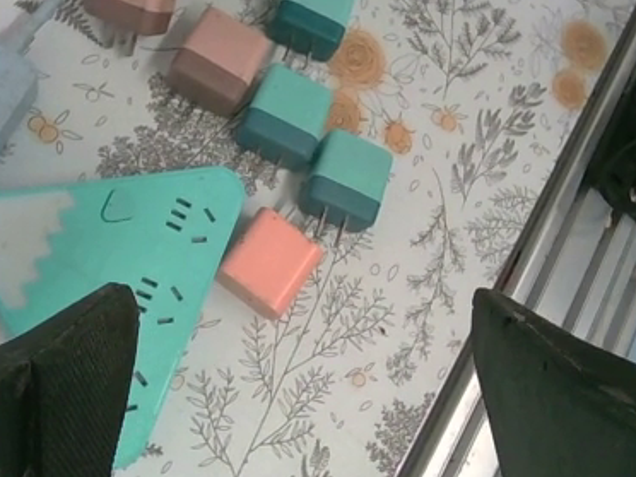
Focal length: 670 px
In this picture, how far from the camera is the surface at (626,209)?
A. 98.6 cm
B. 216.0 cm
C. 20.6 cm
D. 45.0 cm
D

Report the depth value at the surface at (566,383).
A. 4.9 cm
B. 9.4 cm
B

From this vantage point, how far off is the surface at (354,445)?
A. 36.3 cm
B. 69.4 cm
A

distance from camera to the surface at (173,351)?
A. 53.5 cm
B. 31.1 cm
B

